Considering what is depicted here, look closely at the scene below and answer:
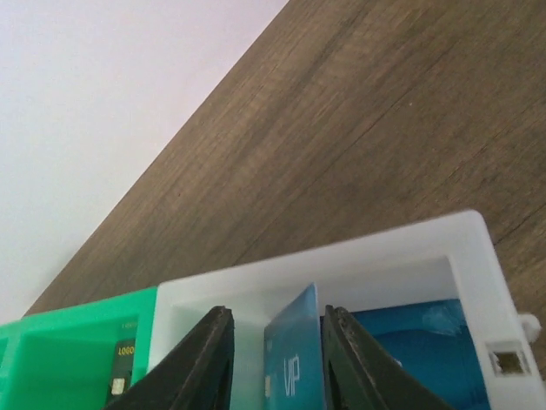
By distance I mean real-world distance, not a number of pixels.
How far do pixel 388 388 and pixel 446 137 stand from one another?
0.16 m

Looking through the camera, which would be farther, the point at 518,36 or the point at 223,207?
the point at 223,207

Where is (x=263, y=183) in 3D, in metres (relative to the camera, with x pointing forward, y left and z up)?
(0.241, 0.006, 0.015)

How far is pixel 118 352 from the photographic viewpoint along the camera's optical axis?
22.1 centimetres

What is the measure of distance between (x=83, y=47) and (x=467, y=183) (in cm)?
28.7

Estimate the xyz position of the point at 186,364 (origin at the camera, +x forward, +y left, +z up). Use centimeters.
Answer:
(6.3, 1.6, -3.0)

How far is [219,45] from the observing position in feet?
1.04

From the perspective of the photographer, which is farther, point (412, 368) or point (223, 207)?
point (223, 207)

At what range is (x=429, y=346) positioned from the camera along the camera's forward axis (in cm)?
12.9

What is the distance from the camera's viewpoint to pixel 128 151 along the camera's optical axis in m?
0.33

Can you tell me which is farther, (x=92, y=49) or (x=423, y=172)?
(x=92, y=49)

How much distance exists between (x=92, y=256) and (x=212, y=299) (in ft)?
0.86

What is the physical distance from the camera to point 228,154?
277mm

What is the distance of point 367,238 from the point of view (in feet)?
0.33

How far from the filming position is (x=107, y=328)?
0.583 ft

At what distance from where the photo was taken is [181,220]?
27.8 cm

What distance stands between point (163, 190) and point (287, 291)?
0.23m
